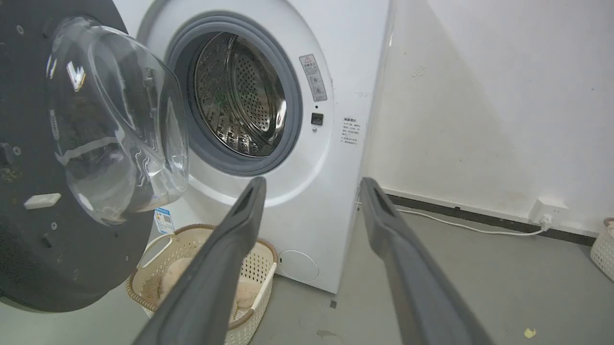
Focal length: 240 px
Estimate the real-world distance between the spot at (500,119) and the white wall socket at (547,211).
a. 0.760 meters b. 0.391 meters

b

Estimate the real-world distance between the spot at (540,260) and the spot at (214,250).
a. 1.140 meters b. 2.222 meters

a

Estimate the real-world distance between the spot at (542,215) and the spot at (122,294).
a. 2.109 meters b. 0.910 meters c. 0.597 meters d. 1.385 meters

d

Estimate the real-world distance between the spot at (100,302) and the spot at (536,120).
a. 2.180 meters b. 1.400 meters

b

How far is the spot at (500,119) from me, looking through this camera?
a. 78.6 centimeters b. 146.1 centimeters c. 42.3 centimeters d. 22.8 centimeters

a

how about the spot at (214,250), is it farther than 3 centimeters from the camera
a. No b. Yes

b

